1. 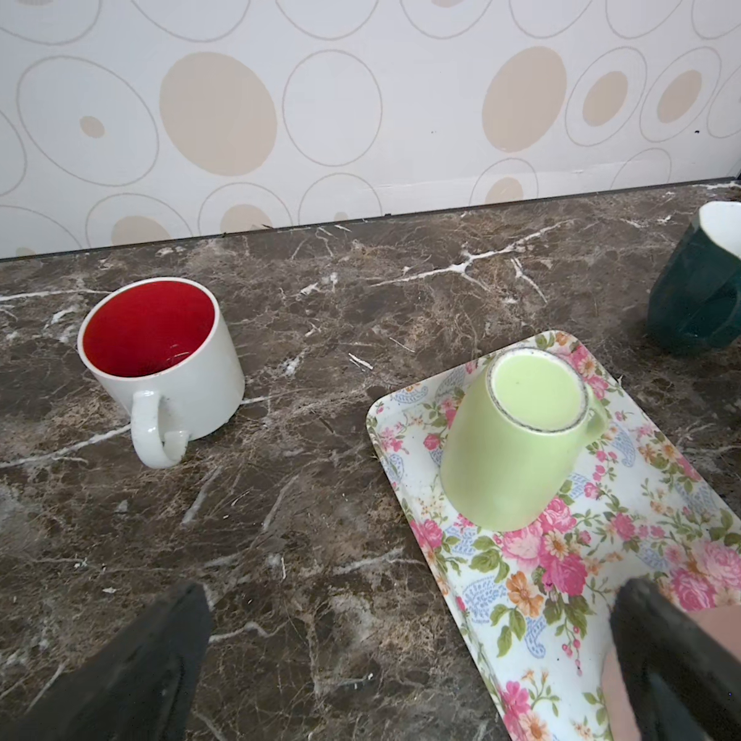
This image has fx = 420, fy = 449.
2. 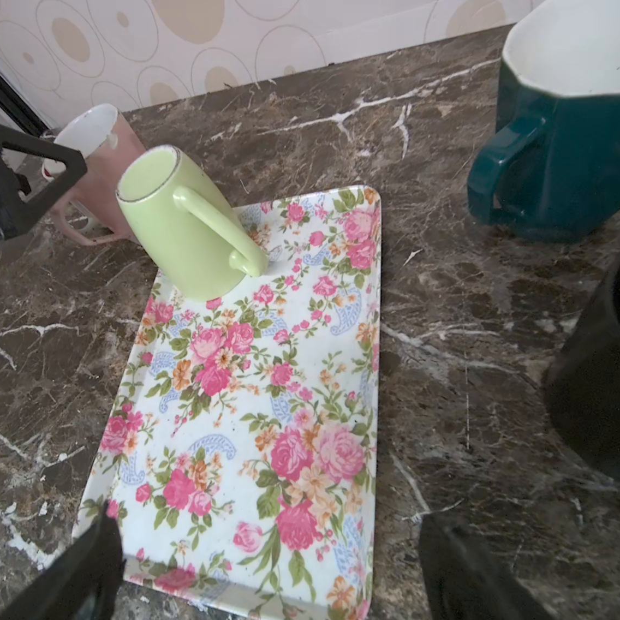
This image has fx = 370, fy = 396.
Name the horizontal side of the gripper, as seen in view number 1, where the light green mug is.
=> right
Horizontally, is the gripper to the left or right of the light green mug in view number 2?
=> right
